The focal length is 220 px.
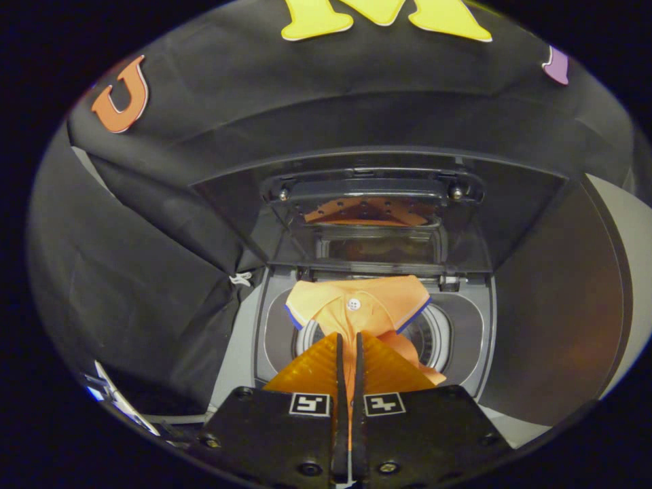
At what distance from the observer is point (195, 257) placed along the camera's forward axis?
847 mm

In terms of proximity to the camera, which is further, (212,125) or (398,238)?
(212,125)

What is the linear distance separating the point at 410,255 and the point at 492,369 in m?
0.229

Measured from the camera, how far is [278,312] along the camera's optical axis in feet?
0.958

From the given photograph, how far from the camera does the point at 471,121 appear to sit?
1.012 feet

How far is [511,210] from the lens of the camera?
13.8 centimetres

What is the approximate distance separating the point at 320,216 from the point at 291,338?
0.211m

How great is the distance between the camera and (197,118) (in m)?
0.345

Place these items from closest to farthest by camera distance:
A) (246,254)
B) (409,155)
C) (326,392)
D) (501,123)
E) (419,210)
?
1. (326,392)
2. (409,155)
3. (419,210)
4. (501,123)
5. (246,254)

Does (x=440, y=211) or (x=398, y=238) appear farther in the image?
(x=398, y=238)

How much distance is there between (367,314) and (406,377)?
0.067 metres

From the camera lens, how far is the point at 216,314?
108.3cm

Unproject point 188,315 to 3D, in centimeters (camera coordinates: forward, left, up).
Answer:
(91.6, 73.5, -41.3)

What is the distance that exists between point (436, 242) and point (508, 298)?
145mm

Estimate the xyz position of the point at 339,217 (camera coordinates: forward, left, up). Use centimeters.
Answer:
(17.8, -1.1, 2.5)

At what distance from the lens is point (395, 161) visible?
0.423 feet

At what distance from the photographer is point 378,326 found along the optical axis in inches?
5.39

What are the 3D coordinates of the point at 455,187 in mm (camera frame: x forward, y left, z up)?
(134, -93, 49)

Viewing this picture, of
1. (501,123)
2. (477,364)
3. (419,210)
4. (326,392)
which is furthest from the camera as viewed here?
(501,123)

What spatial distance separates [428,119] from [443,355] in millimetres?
485

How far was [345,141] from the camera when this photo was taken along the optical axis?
42.6cm

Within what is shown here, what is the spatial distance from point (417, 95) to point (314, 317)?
0.437 meters

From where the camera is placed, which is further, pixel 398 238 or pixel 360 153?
pixel 398 238
